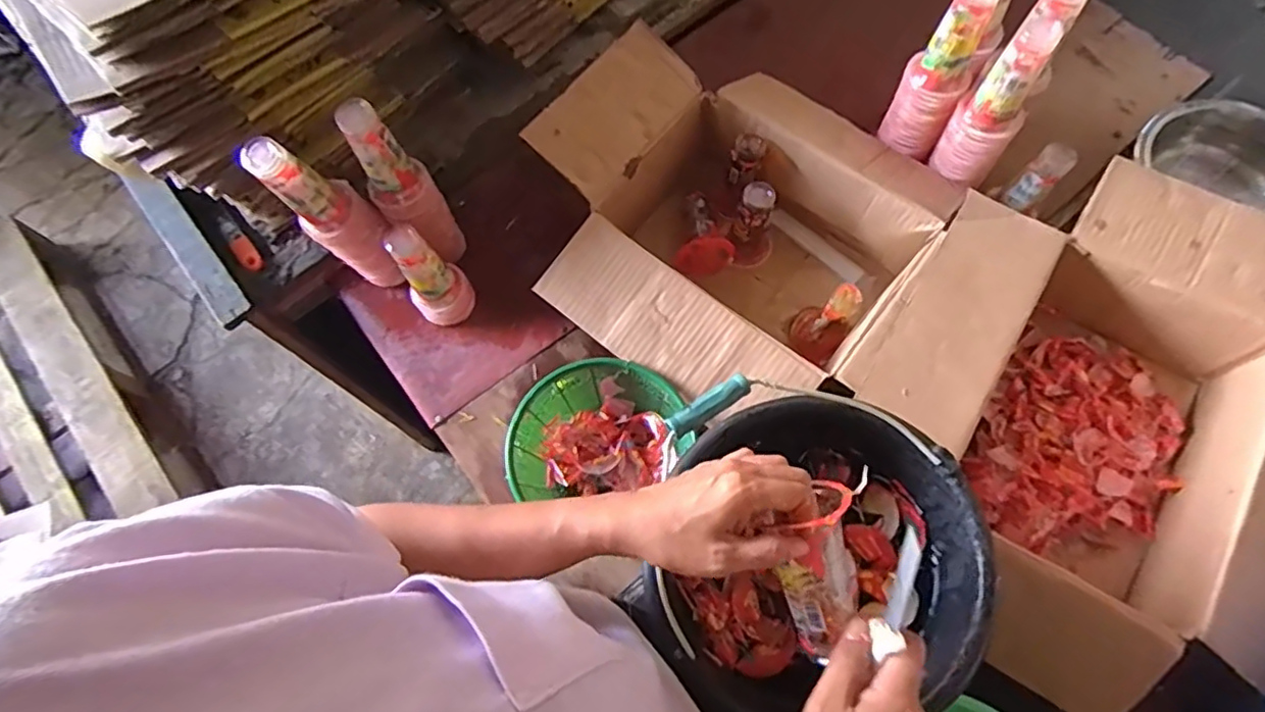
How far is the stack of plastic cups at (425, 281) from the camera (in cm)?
80.0
